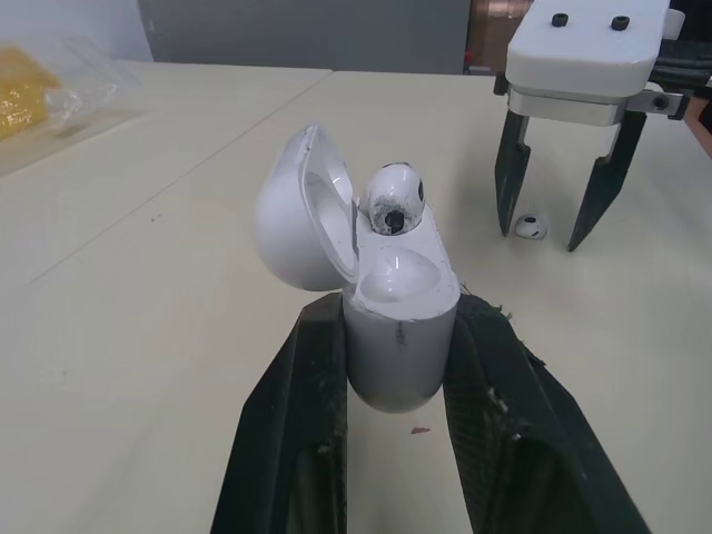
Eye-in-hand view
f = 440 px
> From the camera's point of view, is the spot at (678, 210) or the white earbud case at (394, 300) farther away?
I'd go with the spot at (678, 210).
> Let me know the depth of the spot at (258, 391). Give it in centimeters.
Looks like 6.6 centimeters.
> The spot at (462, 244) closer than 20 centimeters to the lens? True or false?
False
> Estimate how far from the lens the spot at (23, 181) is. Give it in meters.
That's 0.359 meters.
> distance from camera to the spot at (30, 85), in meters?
It's roughly 0.415 meters from the lens.
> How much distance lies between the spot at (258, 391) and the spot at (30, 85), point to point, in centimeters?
Straight line: 50.1 centimeters.
